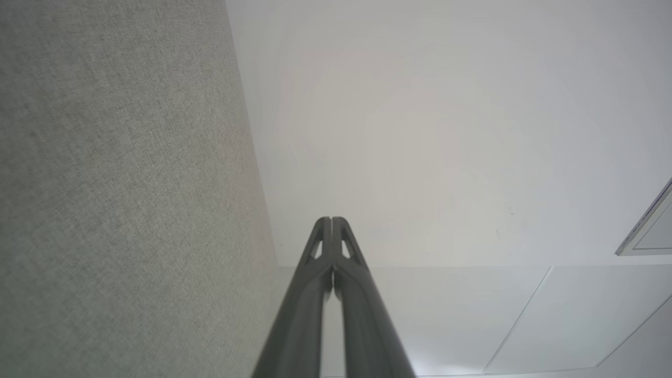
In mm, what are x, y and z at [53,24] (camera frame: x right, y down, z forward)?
(-130, -73, 110)

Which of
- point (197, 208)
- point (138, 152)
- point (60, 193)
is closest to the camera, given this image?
point (60, 193)

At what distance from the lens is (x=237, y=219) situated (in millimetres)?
306

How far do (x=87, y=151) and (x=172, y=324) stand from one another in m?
0.139

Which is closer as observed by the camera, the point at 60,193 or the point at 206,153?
the point at 60,193

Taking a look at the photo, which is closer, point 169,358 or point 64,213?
point 64,213

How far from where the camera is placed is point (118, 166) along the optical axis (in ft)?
0.482

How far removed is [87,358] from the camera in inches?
4.99

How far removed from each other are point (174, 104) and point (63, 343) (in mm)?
160

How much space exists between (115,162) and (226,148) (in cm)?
13.8

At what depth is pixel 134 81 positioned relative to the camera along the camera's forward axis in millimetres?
157

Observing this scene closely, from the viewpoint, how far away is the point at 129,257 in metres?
0.154

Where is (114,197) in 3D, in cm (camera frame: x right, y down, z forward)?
(-12.6, 1.0, 14.4)

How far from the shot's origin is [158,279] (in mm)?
177

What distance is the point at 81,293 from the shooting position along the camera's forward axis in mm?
125

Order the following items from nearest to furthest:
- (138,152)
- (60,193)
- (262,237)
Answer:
1. (60,193)
2. (138,152)
3. (262,237)

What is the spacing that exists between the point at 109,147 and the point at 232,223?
0.548 feet

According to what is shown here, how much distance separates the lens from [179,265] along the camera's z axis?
19.9 cm

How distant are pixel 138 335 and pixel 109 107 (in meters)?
0.143

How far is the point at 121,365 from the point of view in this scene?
0.479 ft

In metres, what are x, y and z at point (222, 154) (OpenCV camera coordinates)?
(-0.118, -0.028, 0.274)

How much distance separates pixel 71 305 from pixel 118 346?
0.044 m
